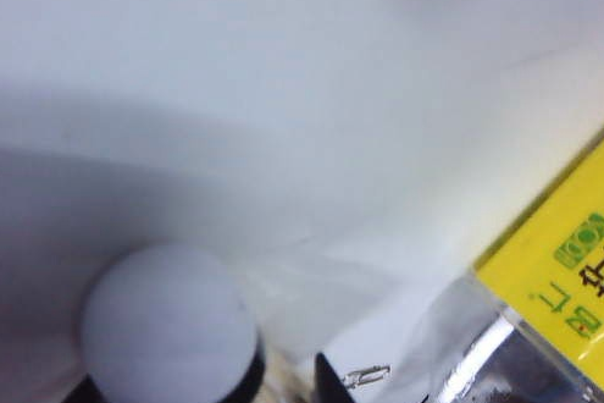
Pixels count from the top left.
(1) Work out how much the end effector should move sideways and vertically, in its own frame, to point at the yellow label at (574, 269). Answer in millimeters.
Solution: It's 97 mm right and 36 mm down in the gripper's frame.
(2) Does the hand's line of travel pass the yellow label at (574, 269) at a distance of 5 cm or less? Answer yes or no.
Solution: No.
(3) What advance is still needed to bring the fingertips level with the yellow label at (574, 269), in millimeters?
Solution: It's 62 mm.
